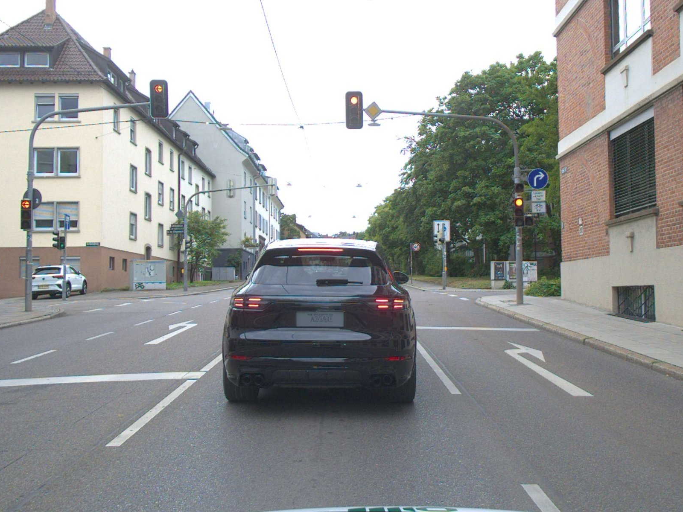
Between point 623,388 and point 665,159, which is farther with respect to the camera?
point 665,159

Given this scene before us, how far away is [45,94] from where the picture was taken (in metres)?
38.9

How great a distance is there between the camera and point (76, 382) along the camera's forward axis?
28.6 feet

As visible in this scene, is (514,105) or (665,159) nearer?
(665,159)

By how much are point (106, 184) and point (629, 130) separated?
30.5m

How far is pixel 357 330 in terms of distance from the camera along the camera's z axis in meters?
6.46

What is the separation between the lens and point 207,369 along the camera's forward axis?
30.2ft

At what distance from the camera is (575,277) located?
64.5 feet

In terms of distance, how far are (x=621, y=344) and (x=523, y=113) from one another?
36.2 m

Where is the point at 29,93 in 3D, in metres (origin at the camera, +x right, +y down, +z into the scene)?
(-17.31, -8.60, 38.84)

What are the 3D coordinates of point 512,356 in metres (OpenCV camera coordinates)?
(2.67, 1.49, 10.66)

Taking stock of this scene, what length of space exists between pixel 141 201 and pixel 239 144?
27.3m

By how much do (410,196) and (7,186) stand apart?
30.3m

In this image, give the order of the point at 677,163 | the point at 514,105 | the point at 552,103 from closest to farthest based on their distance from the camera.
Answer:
the point at 677,163
the point at 552,103
the point at 514,105

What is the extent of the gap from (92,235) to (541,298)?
26.2 meters

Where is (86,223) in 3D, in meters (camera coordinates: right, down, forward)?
(-14.01, -1.71, 38.50)

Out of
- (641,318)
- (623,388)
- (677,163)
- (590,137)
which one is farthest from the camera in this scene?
(590,137)

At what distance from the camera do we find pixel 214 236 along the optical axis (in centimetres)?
5533

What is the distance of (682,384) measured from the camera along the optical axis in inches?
331

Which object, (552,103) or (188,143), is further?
(188,143)

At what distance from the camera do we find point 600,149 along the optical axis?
17.7 metres

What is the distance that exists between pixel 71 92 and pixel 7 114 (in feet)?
12.1

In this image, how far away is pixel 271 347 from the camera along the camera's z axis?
6.41 metres
